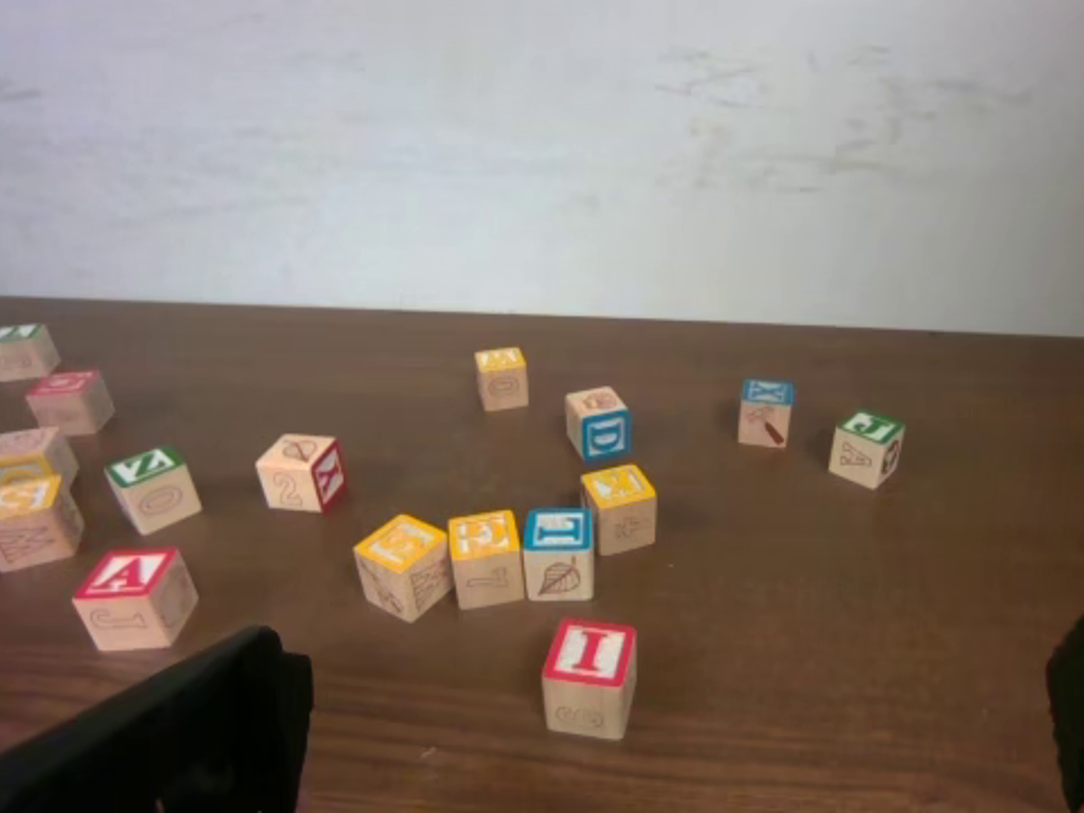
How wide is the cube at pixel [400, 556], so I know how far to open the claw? Roughly 4.7 centimeters.
